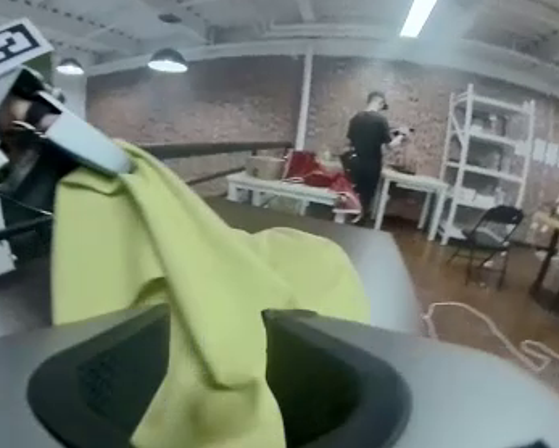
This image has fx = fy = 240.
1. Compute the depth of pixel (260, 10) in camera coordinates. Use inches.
It's 102.7 in away.
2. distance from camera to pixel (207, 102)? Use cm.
388.0 cm, roughly.
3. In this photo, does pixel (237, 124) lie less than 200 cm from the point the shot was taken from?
no
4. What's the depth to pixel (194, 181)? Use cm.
142.8 cm from the camera.
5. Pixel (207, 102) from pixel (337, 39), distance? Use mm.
My estimate is 2429 mm.
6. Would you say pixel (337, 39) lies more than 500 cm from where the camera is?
no
